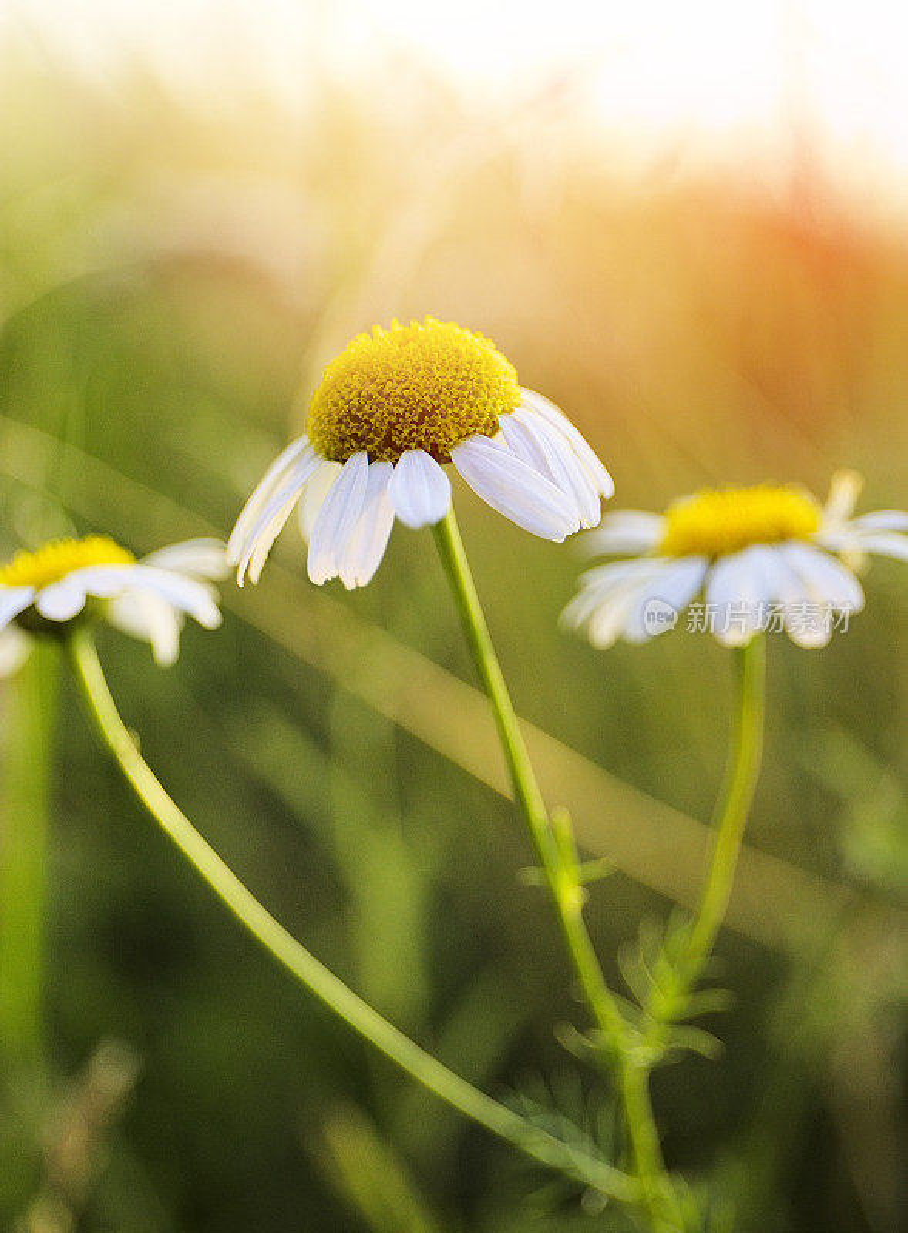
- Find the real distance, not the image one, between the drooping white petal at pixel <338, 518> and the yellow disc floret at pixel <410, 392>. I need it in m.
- ~0.008 m.
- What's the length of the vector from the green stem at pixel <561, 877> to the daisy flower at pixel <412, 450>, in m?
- ~0.024 m.
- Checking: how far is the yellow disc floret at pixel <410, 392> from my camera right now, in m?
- ~0.087 m.
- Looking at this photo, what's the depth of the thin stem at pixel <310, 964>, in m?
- ~0.093 m.
